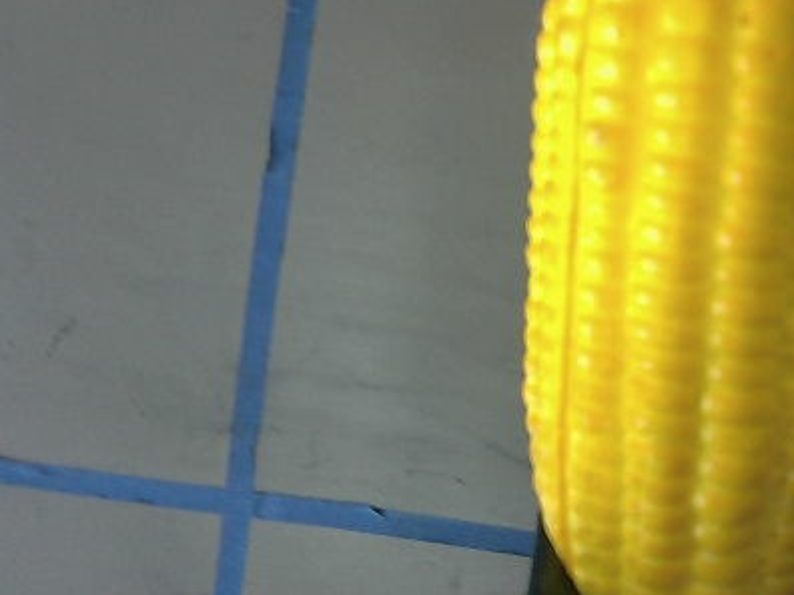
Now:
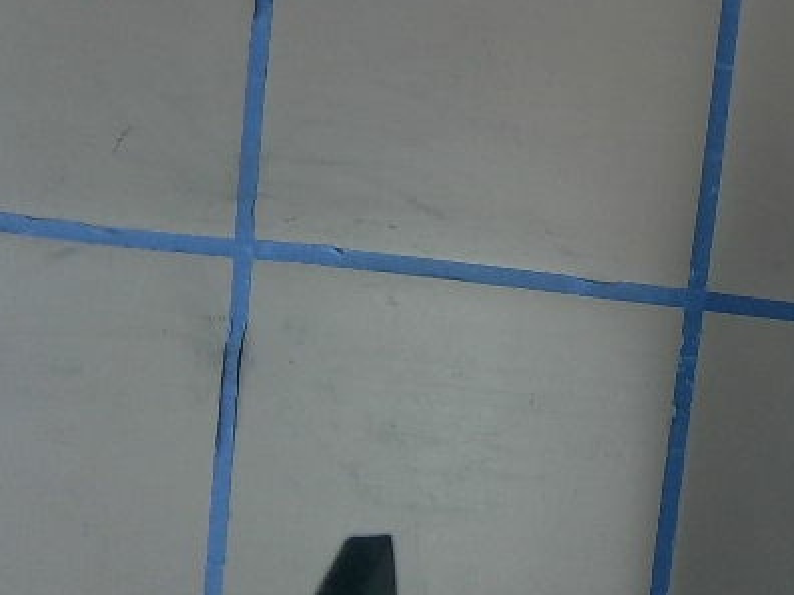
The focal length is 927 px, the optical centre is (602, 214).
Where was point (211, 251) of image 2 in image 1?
[190, 503]
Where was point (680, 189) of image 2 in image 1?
out of view
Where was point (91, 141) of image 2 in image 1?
[12, 336]
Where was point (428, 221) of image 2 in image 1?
[514, 477]
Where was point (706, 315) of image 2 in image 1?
out of view
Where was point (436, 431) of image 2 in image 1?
out of view
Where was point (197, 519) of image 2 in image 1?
out of view
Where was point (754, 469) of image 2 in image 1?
out of view
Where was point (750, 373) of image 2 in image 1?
out of view
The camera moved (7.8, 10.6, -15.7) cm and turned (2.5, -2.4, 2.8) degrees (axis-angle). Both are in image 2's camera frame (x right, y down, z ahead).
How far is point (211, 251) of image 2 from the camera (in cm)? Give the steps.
Same point in image 1: (190, 503)
Lens distortion: small
Without the rotation = (190, 503) rotated by (-2.5, 2.4, -2.8) degrees = (245, 561)
Parallax in y = 561 − 251 = 310 px
Pixels from centre = 561 − 214 = 347 px
Depth = (focal length × move down − pixels from centre × move ahead) / parallax = (927 × 10.6 − 347 × (-15.7)) / 310 = (9826.2 − (-5447.9)) / 310 = 15274.1 / 310 = 49.3 cm
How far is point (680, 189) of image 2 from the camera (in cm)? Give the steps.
Same point in image 1: out of view, so can't triangulate
Depth by eye ≈ 47.8 cm
